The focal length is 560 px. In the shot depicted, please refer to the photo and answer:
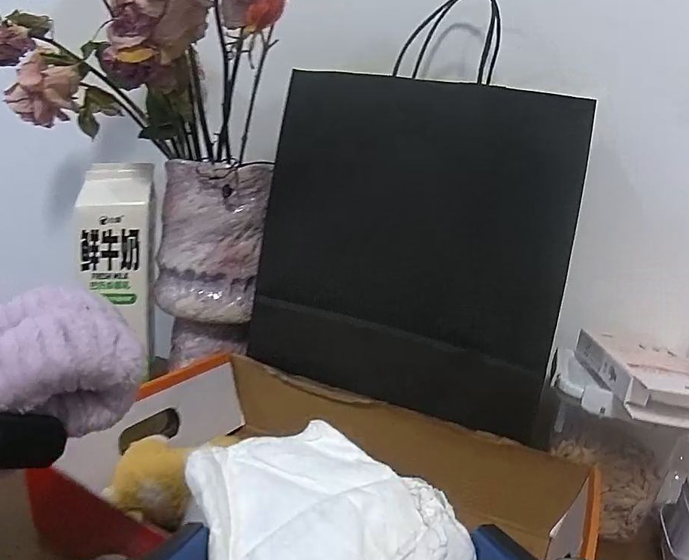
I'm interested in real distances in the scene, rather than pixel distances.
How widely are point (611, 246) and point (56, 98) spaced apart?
507 millimetres

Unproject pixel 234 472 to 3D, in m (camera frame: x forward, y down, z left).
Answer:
(0.148, 0.053, 0.031)

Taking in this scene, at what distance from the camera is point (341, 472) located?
5.91 inches

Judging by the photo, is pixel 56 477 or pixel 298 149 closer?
pixel 56 477

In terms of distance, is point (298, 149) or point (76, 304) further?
point (298, 149)

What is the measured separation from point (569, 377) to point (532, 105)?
0.201 m

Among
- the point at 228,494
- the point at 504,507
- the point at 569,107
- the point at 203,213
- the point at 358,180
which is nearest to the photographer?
the point at 228,494

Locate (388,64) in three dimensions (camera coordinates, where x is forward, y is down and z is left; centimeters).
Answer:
(52.6, -21.6, -4.2)

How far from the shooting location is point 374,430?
0.433 m

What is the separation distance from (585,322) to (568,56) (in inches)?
9.75

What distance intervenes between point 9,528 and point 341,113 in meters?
0.399

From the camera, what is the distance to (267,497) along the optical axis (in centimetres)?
13.9

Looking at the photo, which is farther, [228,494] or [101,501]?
[101,501]

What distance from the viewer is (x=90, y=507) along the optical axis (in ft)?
0.854

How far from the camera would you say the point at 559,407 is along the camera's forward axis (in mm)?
395

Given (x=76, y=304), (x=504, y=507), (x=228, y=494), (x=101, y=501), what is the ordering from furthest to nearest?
(x=504, y=507), (x=101, y=501), (x=76, y=304), (x=228, y=494)

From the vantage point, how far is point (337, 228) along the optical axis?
0.450 meters

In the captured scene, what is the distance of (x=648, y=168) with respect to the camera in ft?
1.440

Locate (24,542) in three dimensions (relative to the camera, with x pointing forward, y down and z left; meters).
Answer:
(0.296, 0.163, 0.216)

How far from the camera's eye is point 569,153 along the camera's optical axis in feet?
1.171

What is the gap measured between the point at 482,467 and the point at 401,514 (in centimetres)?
29.2

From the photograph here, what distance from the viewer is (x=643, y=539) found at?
0.383 meters

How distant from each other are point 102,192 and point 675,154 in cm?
51.8
